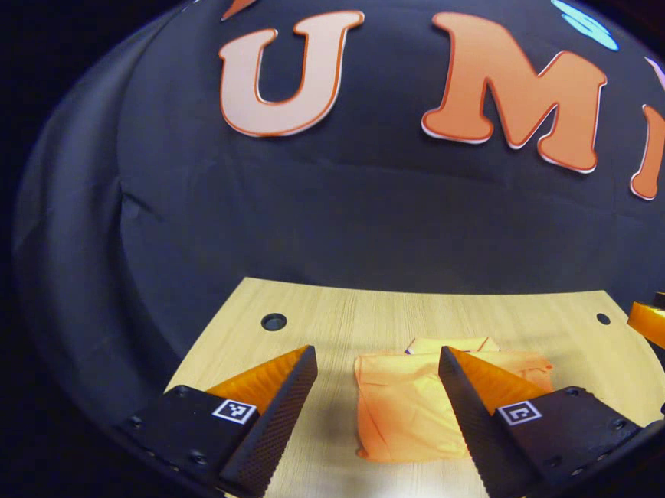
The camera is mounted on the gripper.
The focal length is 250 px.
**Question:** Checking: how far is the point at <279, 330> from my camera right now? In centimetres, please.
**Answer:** 47.7 centimetres

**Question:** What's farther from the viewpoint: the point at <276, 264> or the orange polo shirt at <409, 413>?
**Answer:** The point at <276, 264>

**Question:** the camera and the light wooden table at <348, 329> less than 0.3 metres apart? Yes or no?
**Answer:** No

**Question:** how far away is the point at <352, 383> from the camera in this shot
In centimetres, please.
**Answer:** 34.9 centimetres

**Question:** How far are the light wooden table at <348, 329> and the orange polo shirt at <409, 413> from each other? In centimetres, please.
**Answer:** 23.2 centimetres

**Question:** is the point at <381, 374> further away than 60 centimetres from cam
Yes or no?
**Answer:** No

